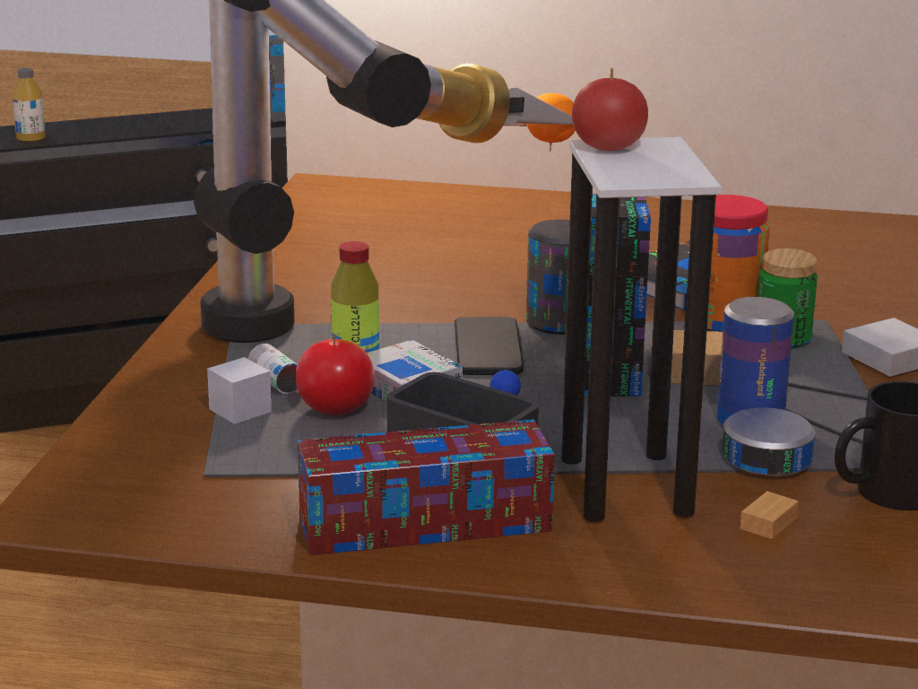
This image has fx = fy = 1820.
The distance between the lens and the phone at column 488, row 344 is 6 ft.
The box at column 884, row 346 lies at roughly 6 ft from the camera.
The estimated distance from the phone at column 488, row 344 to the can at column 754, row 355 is 1 ft.
